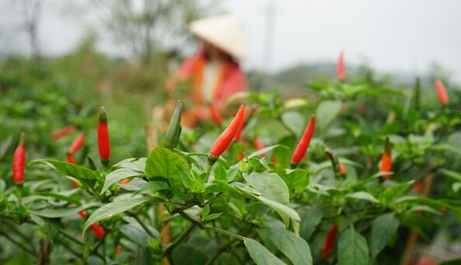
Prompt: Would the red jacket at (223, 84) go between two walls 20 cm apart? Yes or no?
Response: no

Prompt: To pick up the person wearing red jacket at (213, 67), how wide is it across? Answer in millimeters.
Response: 419 mm

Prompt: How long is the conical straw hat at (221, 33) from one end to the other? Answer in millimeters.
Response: 411 mm

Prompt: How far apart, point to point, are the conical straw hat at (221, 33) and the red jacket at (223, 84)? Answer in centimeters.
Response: 34.3 cm

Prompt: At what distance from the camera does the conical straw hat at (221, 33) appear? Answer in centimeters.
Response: 467.7 cm

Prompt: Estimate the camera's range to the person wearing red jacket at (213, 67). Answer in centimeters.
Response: 486.1 cm

